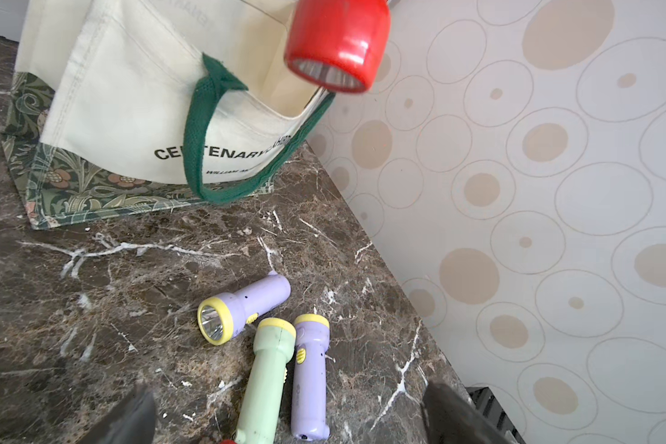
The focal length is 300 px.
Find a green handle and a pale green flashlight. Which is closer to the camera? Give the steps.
Green handle: pixel (221, 80), depth ≈ 20.2 cm
Pale green flashlight: pixel (275, 333), depth ≈ 32.7 cm
Depths: 20.2 < 32.7
Closer to the camera: green handle
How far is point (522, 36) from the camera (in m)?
0.507
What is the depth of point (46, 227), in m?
0.294
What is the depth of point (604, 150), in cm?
45.4
